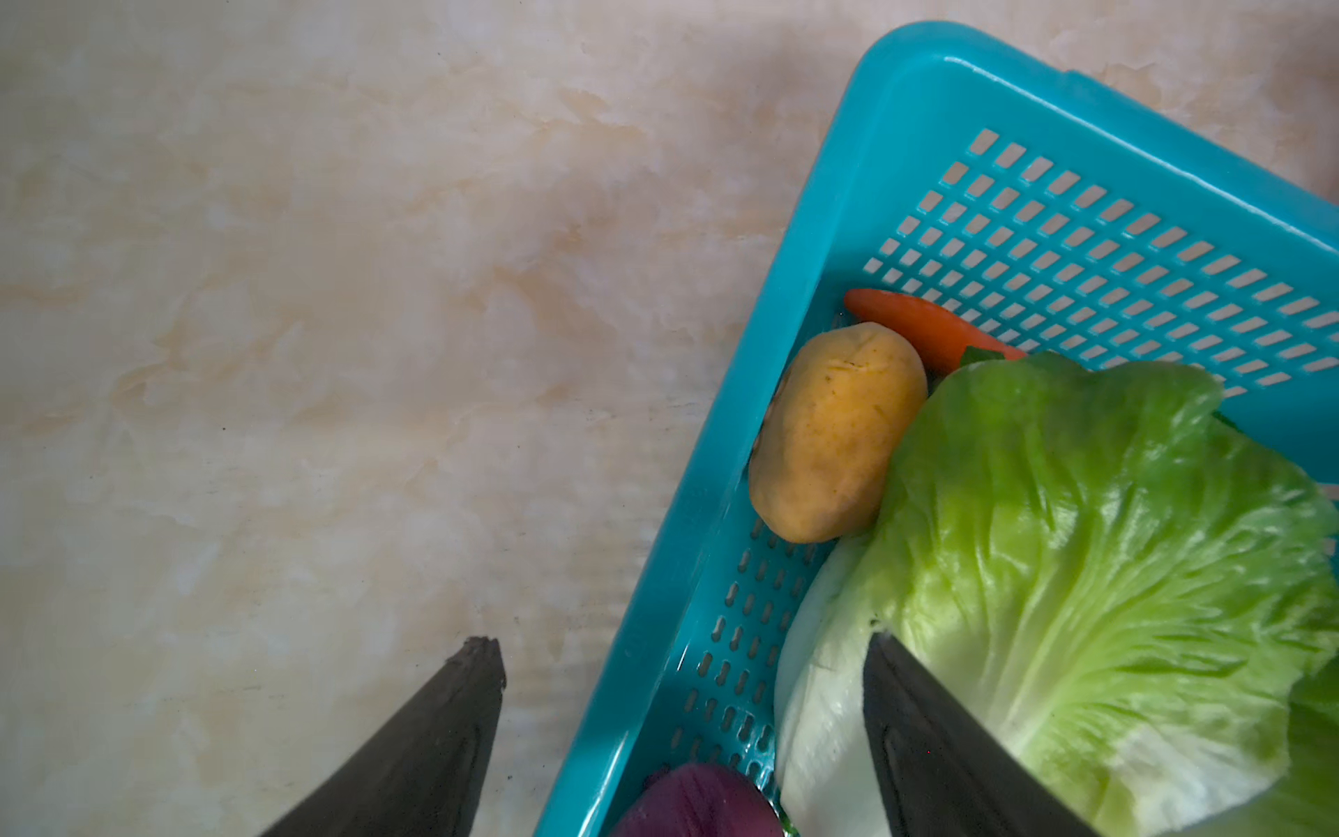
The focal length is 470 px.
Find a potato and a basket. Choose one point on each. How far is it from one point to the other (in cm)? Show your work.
Potato: at (853, 390), depth ≈ 17.0 cm
Basket: at (1001, 193), depth ≈ 18.9 cm
Difference across the image ≈ 10.1 cm
Depth difference = 18.9 − 17.0 = 1.9 cm
Straight-line distance = √(difference across the image² + depth difference²) = √(10.1² + 1.9²) = 10.3 cm
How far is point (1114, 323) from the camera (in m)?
0.20
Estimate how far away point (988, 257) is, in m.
0.20
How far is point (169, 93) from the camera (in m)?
0.23
